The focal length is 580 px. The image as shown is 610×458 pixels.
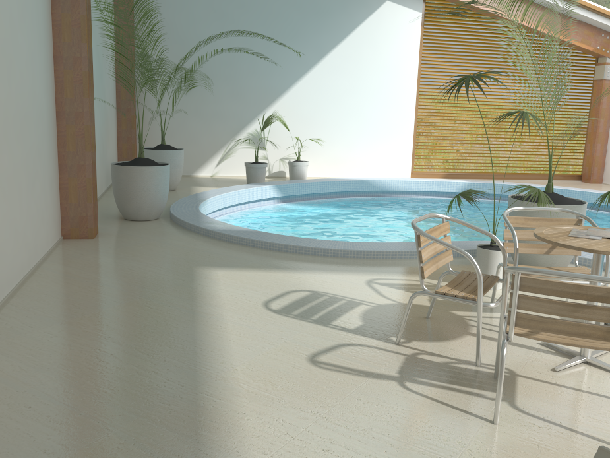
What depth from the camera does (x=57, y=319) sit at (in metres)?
3.69

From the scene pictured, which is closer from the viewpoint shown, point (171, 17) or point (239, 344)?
point (239, 344)

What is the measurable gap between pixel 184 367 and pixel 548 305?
1820mm

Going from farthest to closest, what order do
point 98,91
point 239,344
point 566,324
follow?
point 98,91
point 239,344
point 566,324

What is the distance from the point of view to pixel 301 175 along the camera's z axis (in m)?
10.9

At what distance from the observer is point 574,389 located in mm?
2970

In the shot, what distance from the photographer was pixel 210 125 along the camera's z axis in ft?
36.1

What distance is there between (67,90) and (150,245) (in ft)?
5.39

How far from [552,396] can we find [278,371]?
4.53ft

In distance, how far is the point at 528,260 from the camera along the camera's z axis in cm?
508

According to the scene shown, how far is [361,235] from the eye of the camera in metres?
7.69

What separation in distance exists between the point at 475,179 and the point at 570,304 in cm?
1018

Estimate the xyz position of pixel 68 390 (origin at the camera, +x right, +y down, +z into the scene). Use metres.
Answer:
(-1.12, 0.76, 2.80)

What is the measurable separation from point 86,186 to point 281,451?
13.6ft

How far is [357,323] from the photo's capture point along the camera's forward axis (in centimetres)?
378

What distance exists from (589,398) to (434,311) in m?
1.31

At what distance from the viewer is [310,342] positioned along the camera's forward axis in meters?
3.46

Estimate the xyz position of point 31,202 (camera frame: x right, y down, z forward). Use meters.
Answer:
(-2.16, -0.21, 4.68)

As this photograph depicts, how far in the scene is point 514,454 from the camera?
93.8 inches

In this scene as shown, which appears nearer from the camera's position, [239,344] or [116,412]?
[116,412]

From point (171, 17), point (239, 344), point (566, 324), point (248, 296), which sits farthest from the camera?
point (171, 17)

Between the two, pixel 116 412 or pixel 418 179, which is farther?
pixel 418 179

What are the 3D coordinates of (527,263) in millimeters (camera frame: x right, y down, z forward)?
(1959, 304, 5101)
